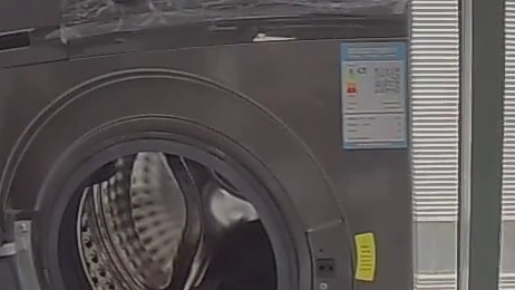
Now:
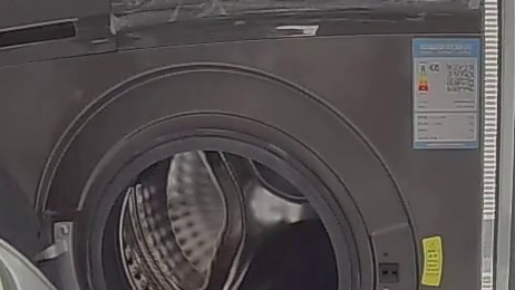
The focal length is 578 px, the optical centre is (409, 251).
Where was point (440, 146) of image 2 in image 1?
[369, 147]
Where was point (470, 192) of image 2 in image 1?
[400, 190]
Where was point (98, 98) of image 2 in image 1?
[52, 103]
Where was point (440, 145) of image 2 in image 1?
[369, 145]
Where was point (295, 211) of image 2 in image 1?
[252, 209]
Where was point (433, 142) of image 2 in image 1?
[361, 142]
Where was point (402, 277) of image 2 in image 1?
[338, 272]
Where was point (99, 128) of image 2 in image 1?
[54, 132]
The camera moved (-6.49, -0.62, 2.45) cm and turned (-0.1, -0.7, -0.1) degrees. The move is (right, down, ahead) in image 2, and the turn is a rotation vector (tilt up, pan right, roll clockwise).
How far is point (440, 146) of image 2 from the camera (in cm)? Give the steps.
In image 1: (369, 147)
Lens distortion: small
With the camera's turn undone = (369, 147) rotated by (0.1, 0.7, 0.1) degrees = (376, 146)
Shift in x = 376 - 440 = -64 px
Pixels from centre = 376 - 409 = -33 px
Depth = (focal length * move right - pixels from centre * move ahead) / shift = (578 * (-6.49) - (-33) * 2.45) / (-64) = (-3751.22 - (-80.85)) / (-64) = -3670.37 / (-64) = 57.3 cm
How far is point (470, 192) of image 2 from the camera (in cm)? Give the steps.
In image 1: (400, 190)
Lens distortion: small
With the camera's turn undone = (400, 190) rotated by (0.1, 0.7, 0.1) degrees = (407, 189)
Shift in x = 407 - 470 = -63 px
Pixels from centre = 407 - 409 = -2 px
Depth = (focal length * move right - pixels from centre * move ahead) / shift = (578 * (-6.49) - (-2) * 2.45) / (-63) = (-3751.22 - (-4.9)) / (-63) = -3746.32 / (-63) = 59.5 cm
